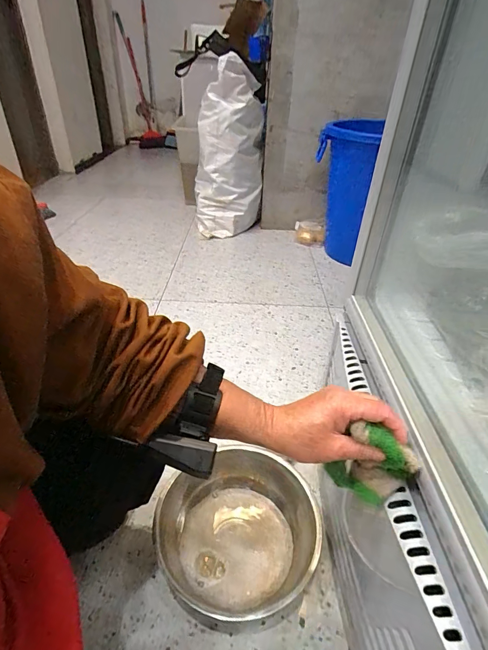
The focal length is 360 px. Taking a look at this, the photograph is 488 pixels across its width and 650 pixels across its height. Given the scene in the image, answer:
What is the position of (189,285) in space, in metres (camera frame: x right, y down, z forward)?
(-0.202, -0.148, 1.338)

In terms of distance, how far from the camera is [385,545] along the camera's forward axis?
59.9cm

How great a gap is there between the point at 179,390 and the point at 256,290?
1.008m

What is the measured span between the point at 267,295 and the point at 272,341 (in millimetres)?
279

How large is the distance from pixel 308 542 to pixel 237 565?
4.71 inches

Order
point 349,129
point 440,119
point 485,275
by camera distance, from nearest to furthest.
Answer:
point 485,275 < point 440,119 < point 349,129

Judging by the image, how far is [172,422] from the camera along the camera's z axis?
0.359m

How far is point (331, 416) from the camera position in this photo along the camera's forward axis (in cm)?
35.1

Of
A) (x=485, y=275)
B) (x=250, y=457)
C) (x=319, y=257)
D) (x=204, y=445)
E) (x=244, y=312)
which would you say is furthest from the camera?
(x=319, y=257)

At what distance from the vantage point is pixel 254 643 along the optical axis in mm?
506

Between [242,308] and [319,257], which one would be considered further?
[319,257]

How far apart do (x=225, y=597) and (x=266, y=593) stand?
0.062 meters

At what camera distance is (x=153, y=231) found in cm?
181.1

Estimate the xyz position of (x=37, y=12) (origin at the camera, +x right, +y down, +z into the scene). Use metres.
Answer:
(-1.153, -1.740, 2.005)

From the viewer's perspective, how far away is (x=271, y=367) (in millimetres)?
986

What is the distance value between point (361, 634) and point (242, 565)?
0.196 m

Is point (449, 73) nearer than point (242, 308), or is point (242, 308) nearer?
point (449, 73)

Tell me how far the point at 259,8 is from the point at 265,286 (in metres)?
1.258

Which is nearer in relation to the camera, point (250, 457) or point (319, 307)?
point (250, 457)

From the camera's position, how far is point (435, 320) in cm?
56.6

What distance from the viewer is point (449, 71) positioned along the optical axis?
746 millimetres

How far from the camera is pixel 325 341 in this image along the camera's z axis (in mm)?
1083

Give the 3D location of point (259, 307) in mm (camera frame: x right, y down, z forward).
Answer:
(52, -60, 1228)
